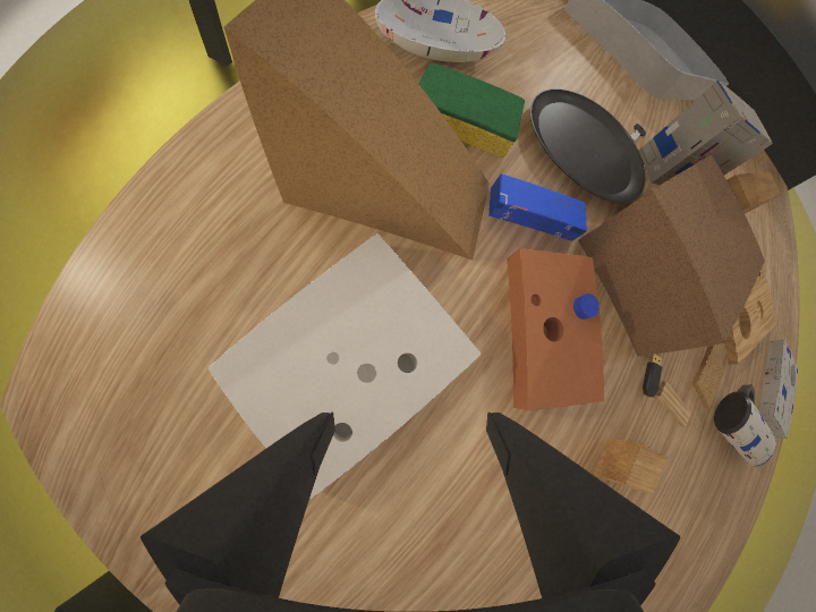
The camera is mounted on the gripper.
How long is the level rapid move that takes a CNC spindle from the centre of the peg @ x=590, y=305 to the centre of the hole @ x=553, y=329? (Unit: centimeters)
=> ~3.3 centimeters
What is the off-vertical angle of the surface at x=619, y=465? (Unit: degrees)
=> ~0°
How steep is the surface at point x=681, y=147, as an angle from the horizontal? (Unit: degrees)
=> ~90°
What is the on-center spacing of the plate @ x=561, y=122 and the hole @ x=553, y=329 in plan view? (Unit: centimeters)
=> ~22.6 centimeters
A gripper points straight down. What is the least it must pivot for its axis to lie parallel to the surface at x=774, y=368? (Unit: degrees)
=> ~1°
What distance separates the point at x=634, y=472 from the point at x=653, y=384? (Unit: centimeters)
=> ~9.2 centimeters
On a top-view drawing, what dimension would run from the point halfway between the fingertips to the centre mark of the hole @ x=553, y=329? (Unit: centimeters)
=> ~12.4 centimeters
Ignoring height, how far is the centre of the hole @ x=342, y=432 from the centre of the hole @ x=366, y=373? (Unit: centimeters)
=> ~4.0 centimeters
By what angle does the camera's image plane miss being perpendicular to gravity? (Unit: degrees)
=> ~14°
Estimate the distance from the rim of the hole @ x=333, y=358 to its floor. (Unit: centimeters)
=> ~0.3 centimeters
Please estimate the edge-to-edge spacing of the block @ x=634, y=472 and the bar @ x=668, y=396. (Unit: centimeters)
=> ~5.7 centimeters
